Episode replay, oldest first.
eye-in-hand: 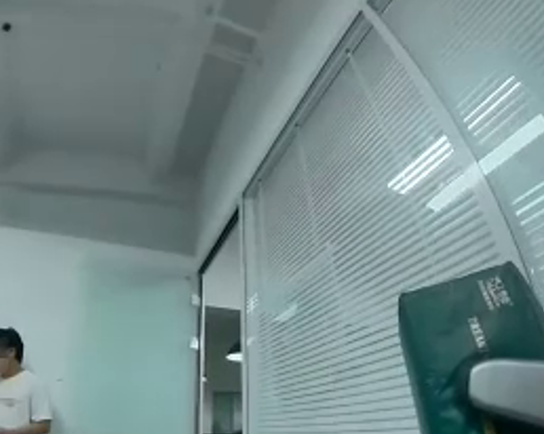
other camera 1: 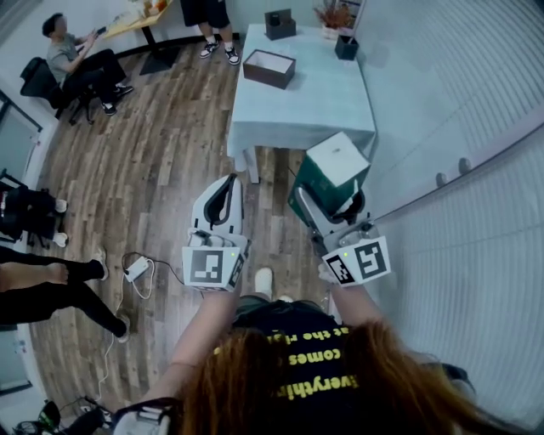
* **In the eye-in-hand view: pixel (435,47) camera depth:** 0.80 m
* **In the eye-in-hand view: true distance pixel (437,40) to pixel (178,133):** 2.43 m
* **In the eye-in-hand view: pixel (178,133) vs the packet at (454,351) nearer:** the packet at (454,351)
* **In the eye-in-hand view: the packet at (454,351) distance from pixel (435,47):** 0.90 m
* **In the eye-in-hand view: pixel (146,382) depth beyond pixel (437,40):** 1.00 m
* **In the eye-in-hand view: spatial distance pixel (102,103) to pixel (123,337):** 1.95 m
